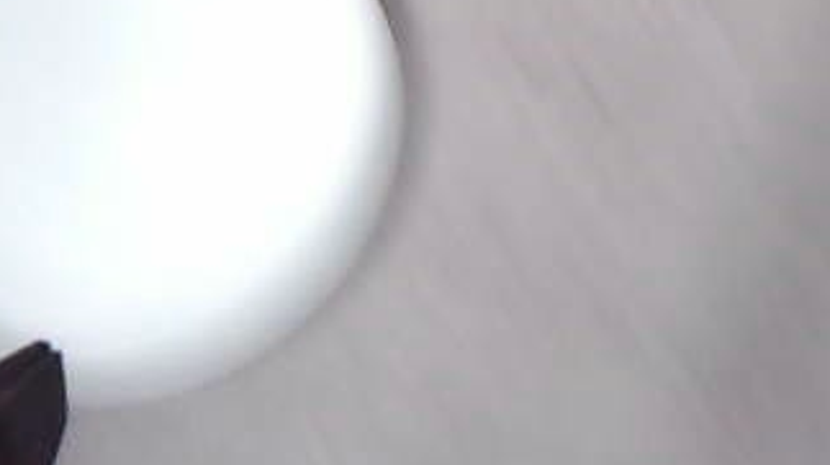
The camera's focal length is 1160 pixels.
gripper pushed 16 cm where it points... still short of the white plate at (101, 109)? Yes
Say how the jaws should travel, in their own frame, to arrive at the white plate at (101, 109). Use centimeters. left 13.4, down 7.5, forward 26.6
